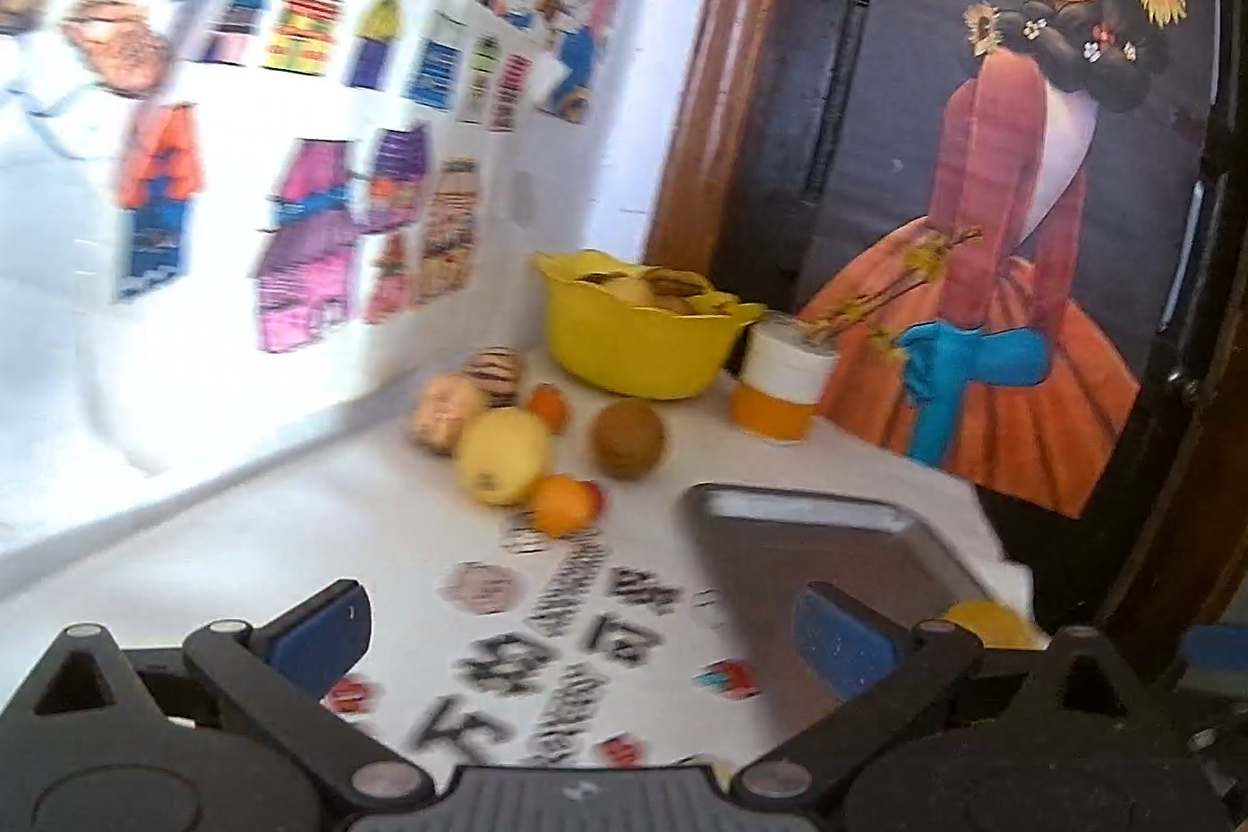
The big yellow fruit at column 504, row 449 appears at a camera distance of 37cm.
Side to side, the width of the big yellow fruit at column 504, row 449 is about 5cm.
From the image, the width of the brown round fruit at column 628, row 433 is estimated at 5cm.
Seen from the camera, the brown round fruit at column 628, row 433 lies at a depth of 44cm.
